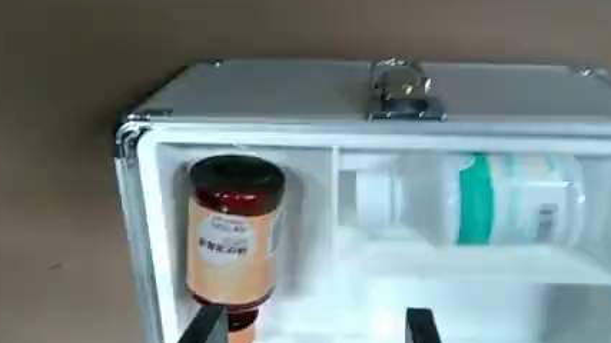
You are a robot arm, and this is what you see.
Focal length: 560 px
Is pulling the iodophor to the left in the photo a way to move it away from the hydrogen peroxide?
yes
Tapping the hydrogen peroxide on its left side as the camera sees it: will that move the hydrogen peroxide away from the iodophor?
yes
